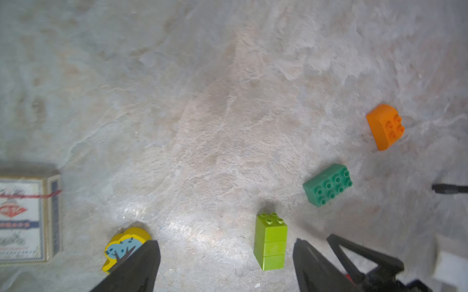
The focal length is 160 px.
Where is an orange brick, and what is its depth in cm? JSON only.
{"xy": [384, 120], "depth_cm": 24.1}
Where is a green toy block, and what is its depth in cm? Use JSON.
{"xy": [332, 181], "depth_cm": 23.5}
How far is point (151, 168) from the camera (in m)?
0.191
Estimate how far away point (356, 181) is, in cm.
26.3
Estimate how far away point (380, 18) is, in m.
0.229
